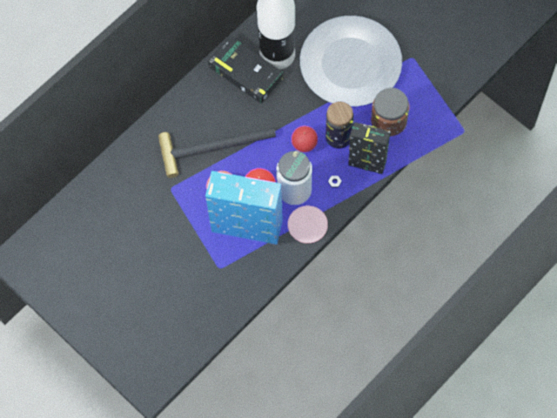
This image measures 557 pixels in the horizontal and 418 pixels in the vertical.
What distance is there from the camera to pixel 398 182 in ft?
14.073

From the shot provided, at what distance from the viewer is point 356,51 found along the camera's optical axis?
3.564 meters

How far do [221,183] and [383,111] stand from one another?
46.0 cm

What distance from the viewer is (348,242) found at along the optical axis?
13.843 feet

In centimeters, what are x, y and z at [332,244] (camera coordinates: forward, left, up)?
(421.8, -16.1, -10.4)

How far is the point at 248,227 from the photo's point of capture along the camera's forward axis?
130.44 inches

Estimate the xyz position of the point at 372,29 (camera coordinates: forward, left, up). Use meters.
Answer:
(3.577, -0.235, 0.451)

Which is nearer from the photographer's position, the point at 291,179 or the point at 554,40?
the point at 291,179

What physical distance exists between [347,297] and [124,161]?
972mm

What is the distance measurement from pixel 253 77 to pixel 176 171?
31.0 centimetres

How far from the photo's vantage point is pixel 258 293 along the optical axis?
333.3 cm

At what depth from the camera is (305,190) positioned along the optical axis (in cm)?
334.7

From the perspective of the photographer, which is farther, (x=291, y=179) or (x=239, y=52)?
(x=239, y=52)

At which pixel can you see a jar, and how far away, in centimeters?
(338, 124), 334.4 centimeters

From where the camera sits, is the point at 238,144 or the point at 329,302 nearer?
the point at 238,144

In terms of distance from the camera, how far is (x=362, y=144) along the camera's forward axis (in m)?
3.319

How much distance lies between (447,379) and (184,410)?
752 millimetres

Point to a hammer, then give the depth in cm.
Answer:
(206, 146), 345.0 cm

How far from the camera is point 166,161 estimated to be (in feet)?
11.275
